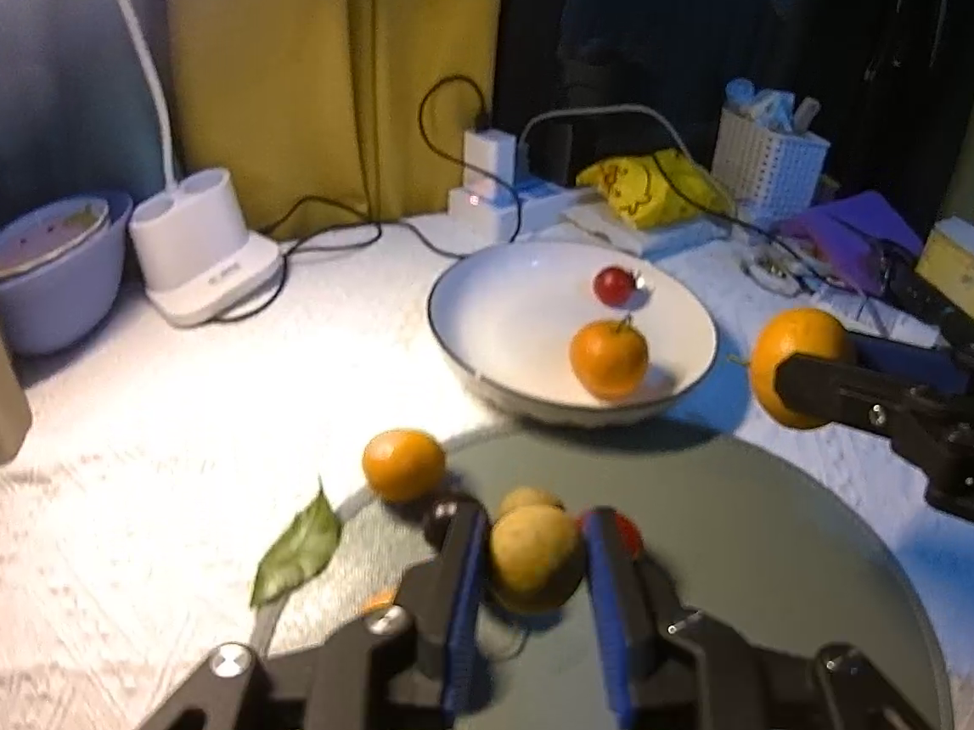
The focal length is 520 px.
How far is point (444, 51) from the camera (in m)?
0.351
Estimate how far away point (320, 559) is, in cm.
20.0
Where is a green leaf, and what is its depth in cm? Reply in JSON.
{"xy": [306, 545], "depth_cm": 20.3}
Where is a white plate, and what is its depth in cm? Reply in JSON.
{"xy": [503, 315], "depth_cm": 34.0}
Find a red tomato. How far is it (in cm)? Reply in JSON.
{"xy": [612, 284], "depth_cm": 34.8}
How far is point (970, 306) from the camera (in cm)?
35.4
